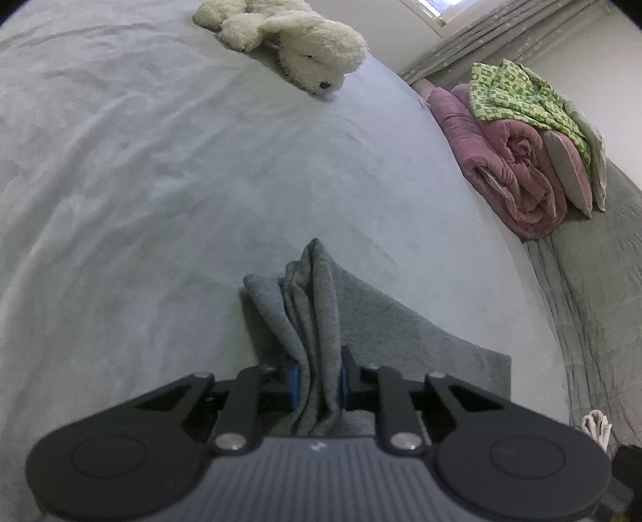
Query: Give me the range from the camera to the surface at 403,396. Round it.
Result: I'd estimate 7 cm.
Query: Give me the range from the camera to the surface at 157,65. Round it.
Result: I'd estimate 20 cm.
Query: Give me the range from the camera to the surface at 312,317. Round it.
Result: I'd estimate 14 cm.
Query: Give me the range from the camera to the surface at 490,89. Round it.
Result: I'd estimate 78 cm.
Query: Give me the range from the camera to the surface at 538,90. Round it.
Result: I'd estimate 71 cm.
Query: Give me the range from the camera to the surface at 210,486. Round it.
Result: I'd estimate 4 cm.
